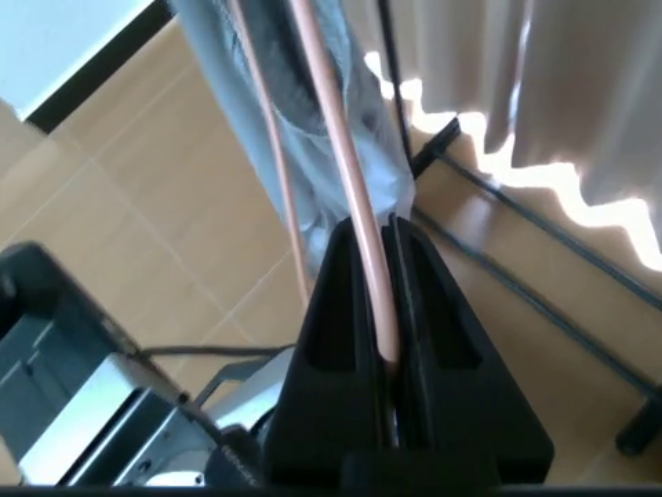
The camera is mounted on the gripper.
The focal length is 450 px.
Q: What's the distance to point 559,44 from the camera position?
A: Estimated at 70.6 centimeters.
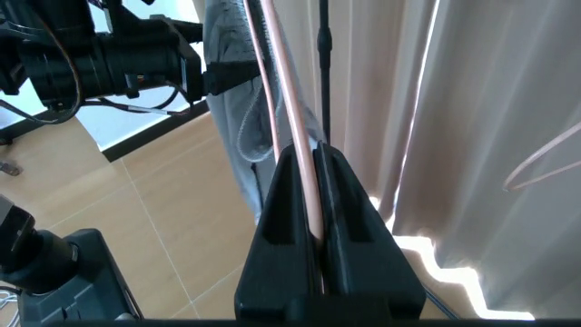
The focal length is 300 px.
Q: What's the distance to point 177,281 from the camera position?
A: Estimated at 120.3 centimeters.
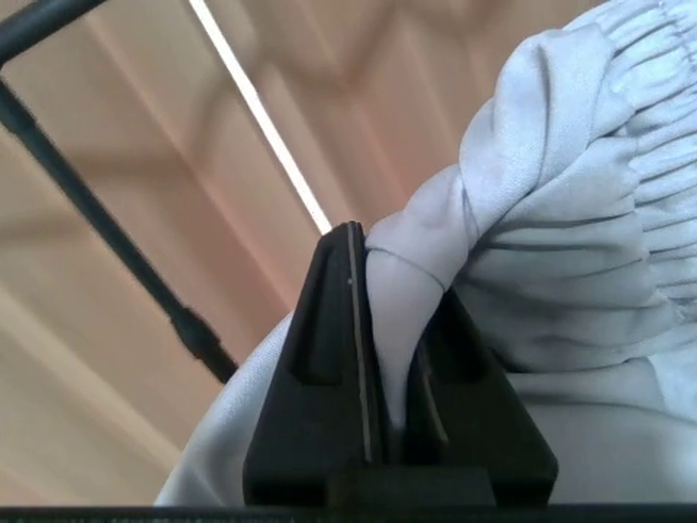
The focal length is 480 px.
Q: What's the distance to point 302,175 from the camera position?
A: Estimated at 56.9 centimeters.
